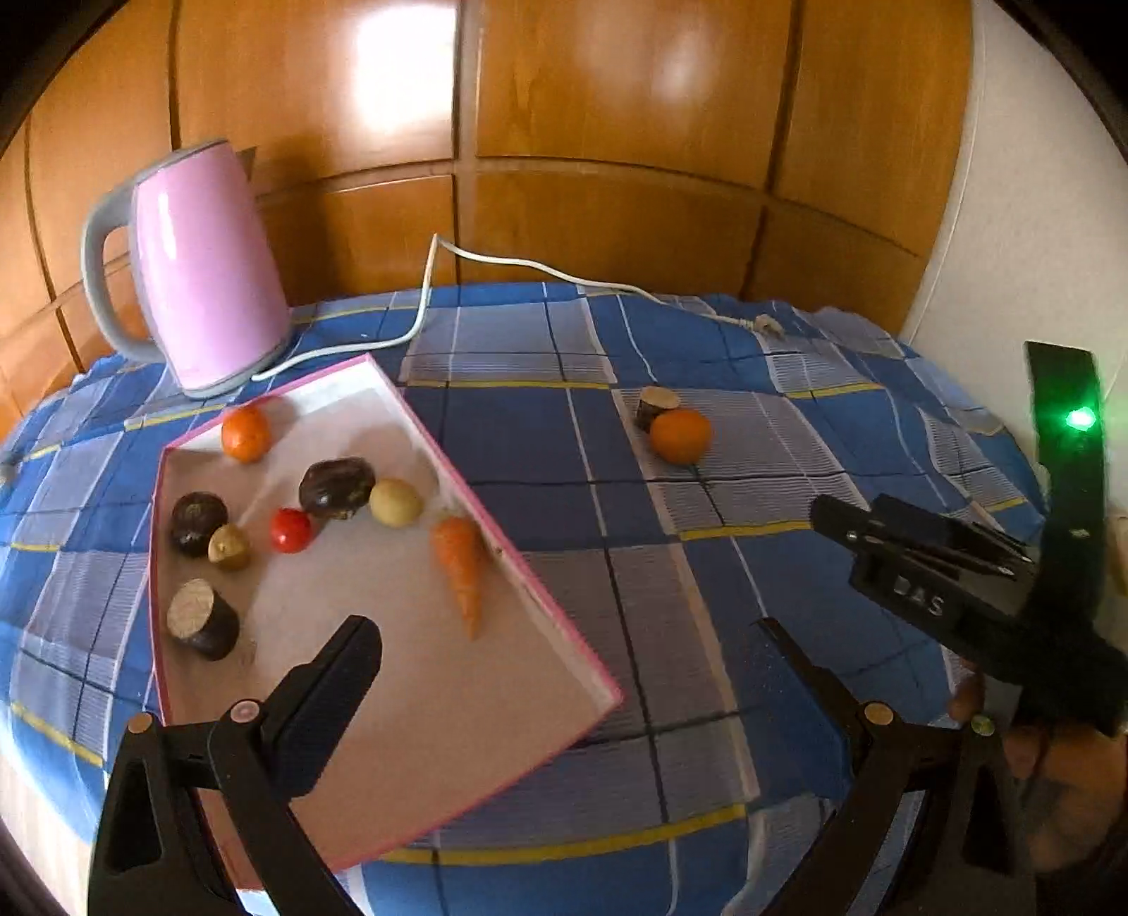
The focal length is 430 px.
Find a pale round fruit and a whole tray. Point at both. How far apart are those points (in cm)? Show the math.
Pale round fruit: pixel (397, 502), depth ≈ 21.5 cm
Whole tray: pixel (550, 607), depth ≈ 17.5 cm
Difference in the image plane ≈ 9.1 cm
Depth difference = 21.5 − 17.5 = 4.0 cm
Straight-line distance = √(difference in the image plane² + depth difference²) = √(9.1² + 4.0²) = 9.9 cm
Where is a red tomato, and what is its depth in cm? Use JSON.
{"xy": [291, 530], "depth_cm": 19.8}
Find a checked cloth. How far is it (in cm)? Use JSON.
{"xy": [508, 423], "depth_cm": 30.5}
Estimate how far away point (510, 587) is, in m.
0.21
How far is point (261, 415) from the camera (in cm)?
24.7
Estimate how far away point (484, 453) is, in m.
0.28
